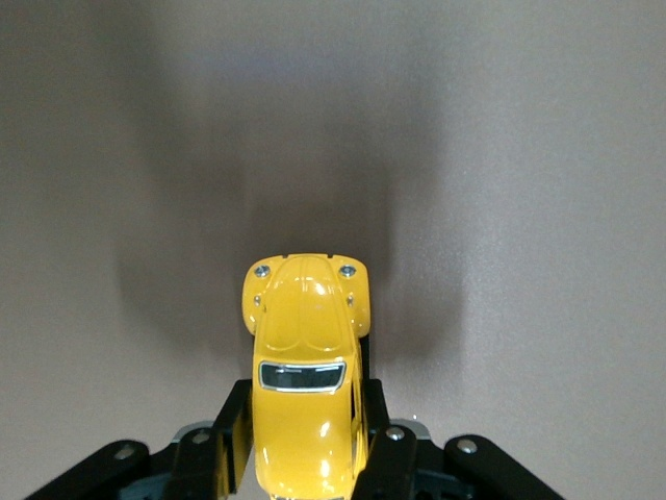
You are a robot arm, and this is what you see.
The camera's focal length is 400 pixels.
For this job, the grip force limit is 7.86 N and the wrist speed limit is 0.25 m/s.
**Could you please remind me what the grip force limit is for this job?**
7.86 N

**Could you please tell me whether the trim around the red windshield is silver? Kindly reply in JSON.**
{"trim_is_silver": true, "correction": "The trim is silver, but the windshield is dark, not red."}

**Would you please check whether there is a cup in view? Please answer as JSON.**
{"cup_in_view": false}

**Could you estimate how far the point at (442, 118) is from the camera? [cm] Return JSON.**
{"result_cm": 14.8}

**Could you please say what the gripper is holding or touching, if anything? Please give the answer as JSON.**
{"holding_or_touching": "yellow toy car"}

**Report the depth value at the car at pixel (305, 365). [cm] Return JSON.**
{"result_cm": 13.0}

